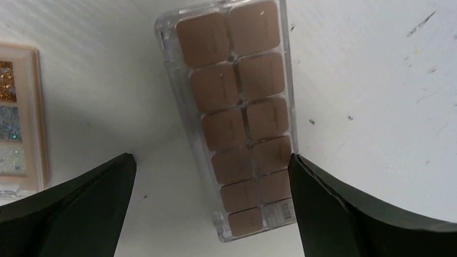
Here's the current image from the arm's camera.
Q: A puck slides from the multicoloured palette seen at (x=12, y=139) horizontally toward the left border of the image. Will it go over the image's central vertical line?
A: No.
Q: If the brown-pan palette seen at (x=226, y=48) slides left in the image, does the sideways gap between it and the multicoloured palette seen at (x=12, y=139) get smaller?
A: Yes.
